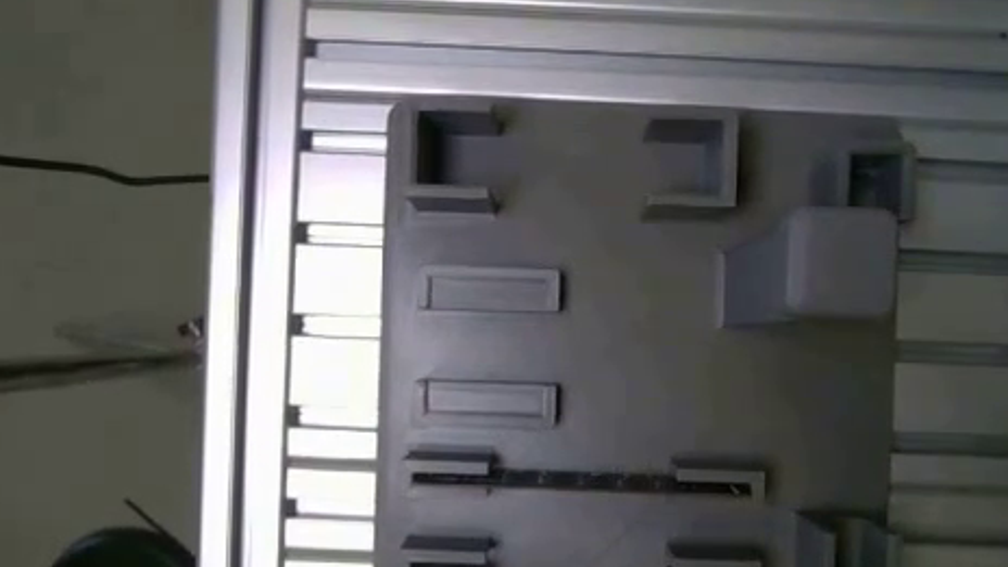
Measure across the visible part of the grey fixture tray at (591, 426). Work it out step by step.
True size: about 21.5 cm
Opposite edges: (383, 341), (893, 361)
Apparent size = sqrt((893 - 383)^2 + (361 - 341)^2) = 510 px
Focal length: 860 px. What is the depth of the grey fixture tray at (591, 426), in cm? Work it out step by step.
Depth = focal length * true size / apparent size = 860 * 21.5 / 510 = 36.3 cm
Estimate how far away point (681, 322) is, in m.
0.360
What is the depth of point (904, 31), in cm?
36.5
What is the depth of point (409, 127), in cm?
32.4
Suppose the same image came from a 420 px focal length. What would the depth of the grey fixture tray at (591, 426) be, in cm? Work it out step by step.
Depth = focal length * true size / apparent size = 420 * 21.5 / 510 = 17.7 cm
